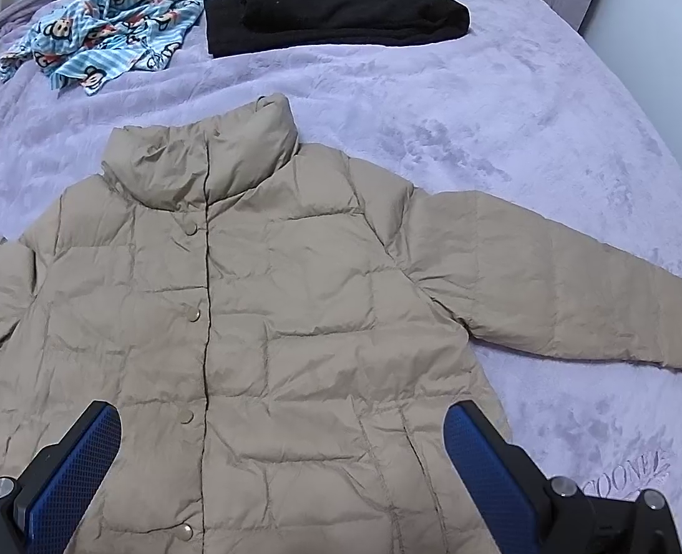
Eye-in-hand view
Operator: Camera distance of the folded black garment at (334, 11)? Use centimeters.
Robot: Around 58.6 cm.
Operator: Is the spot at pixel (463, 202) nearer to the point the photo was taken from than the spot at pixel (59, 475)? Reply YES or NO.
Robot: NO.
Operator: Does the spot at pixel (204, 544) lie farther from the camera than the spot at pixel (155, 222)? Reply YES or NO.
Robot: NO.
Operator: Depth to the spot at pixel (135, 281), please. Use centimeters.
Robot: Around 35.5 cm.
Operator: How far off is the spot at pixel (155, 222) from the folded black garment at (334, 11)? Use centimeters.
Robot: Around 51.2 cm.
